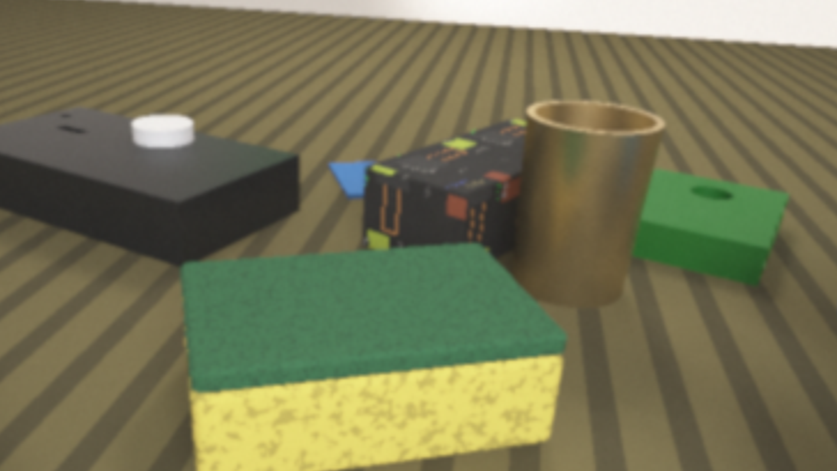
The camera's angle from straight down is 68°.
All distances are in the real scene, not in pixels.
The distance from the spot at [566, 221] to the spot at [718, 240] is 7.7 cm.
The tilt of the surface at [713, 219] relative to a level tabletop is 0°.
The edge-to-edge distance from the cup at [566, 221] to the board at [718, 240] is 2.0 cm.
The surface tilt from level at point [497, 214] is 90°.
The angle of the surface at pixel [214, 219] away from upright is 0°.
